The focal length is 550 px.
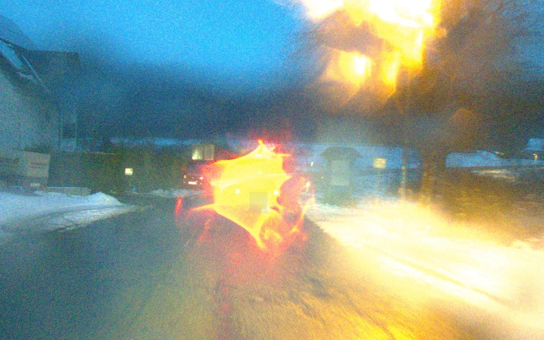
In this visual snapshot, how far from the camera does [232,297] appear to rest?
727 cm

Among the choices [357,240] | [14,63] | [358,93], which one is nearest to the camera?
[357,240]

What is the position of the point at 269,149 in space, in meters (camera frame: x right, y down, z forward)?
(-0.31, -2.37, 68.40)

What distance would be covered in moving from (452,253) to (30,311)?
23.5ft

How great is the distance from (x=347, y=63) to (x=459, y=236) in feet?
20.9

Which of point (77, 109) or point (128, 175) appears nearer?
point (128, 175)

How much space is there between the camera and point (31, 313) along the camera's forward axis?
6.43 metres

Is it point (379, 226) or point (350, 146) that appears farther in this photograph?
point (350, 146)

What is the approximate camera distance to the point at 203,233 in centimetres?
1507

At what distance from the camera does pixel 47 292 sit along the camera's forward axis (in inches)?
287

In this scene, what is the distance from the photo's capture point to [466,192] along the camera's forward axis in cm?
1389

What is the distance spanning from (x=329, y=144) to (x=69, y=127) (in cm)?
1825

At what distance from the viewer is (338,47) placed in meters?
17.5

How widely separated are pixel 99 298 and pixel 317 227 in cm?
1020

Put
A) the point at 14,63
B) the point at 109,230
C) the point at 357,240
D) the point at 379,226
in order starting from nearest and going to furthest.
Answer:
the point at 357,240 → the point at 379,226 → the point at 109,230 → the point at 14,63

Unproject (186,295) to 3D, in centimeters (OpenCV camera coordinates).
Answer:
(-112, 157, 729)

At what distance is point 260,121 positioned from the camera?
68387 millimetres

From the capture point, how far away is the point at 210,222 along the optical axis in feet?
58.3

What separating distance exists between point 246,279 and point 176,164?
29009mm

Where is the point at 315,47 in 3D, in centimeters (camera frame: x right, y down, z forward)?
(142, -380, 1809)

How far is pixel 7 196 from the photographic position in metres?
19.6

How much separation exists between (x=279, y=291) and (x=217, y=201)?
10.6 m

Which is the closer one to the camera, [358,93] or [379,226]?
[379,226]
